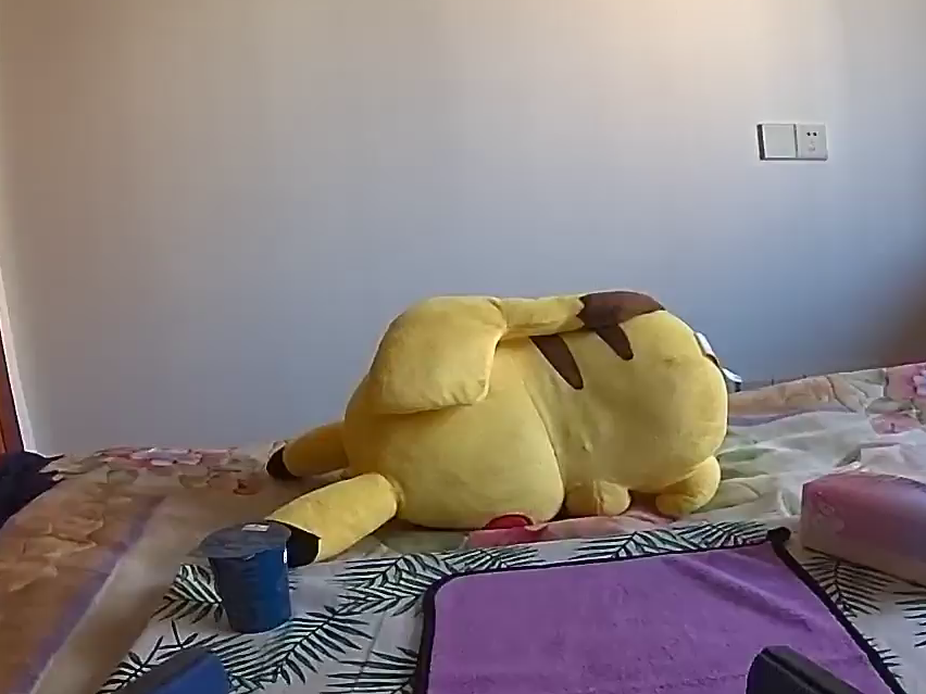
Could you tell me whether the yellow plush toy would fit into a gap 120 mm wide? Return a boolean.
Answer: False
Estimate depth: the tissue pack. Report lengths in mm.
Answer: Around 552 mm
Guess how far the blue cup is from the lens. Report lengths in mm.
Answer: Around 561 mm
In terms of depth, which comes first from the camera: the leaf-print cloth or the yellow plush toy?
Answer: The leaf-print cloth
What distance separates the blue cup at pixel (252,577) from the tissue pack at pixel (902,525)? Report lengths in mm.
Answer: Around 481 mm
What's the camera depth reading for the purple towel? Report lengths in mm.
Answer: Around 481 mm
